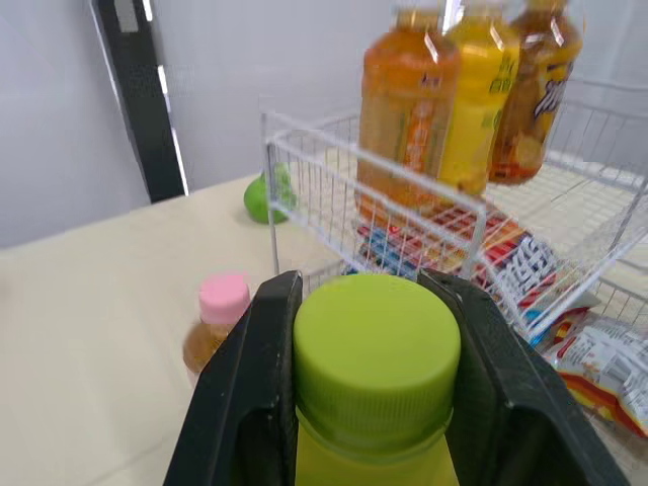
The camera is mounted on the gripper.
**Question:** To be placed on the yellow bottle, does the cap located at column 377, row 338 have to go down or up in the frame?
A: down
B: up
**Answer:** B

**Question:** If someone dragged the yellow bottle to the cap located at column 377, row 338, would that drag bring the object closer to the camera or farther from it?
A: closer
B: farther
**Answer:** A

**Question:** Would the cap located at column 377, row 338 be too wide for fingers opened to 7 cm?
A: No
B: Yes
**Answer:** A

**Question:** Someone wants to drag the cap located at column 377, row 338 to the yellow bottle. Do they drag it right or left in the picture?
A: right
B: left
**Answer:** A

